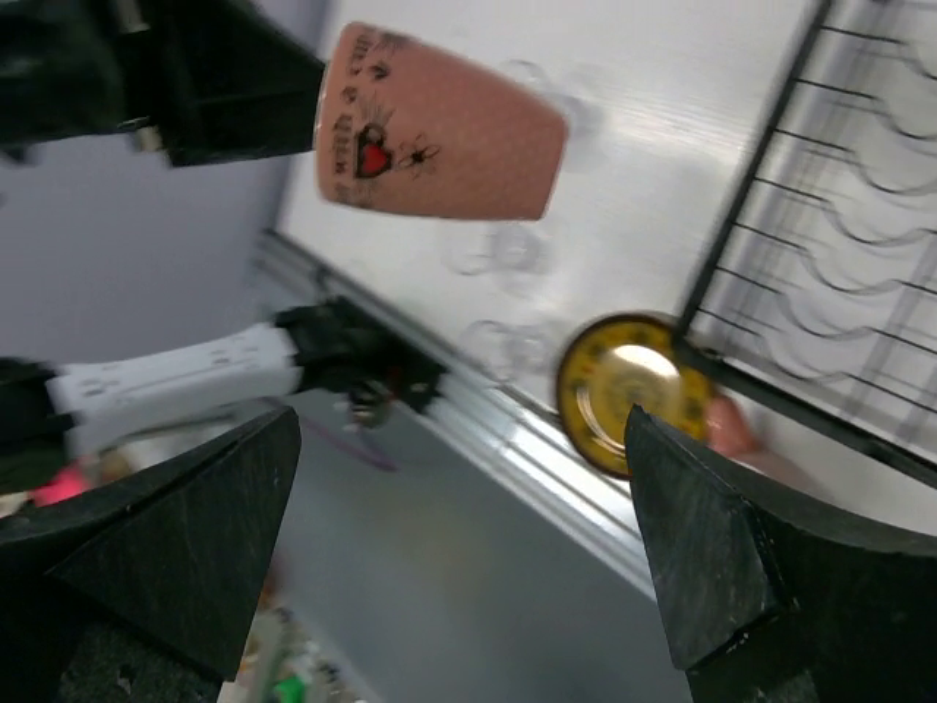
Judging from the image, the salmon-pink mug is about 88 mm long.
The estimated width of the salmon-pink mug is 58 mm.
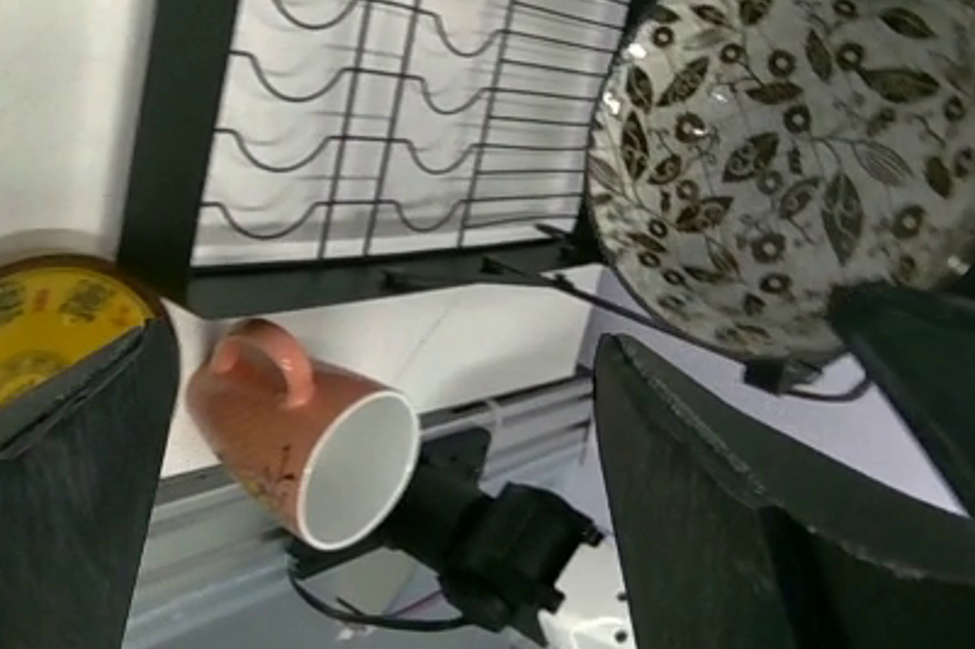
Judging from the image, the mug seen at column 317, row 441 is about 119 mm long.
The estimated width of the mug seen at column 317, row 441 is 72 mm.
